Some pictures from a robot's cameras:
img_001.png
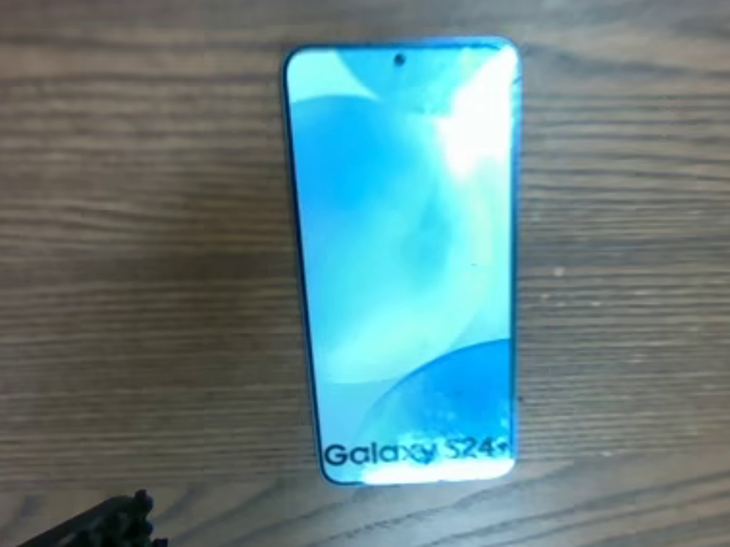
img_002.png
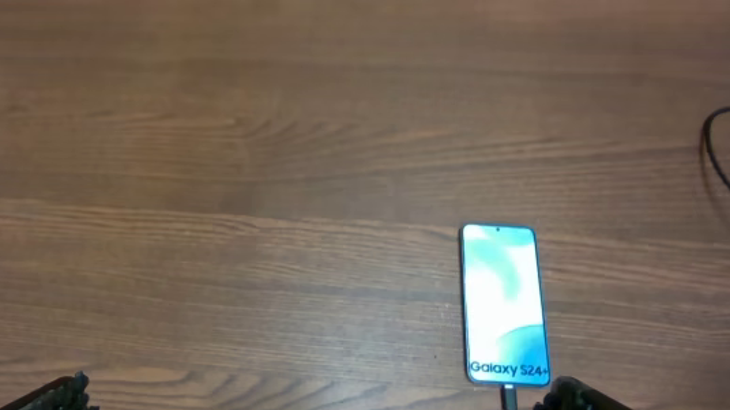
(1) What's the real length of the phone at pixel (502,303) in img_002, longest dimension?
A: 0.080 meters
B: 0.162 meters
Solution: B
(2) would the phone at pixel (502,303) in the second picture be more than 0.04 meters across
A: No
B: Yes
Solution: B
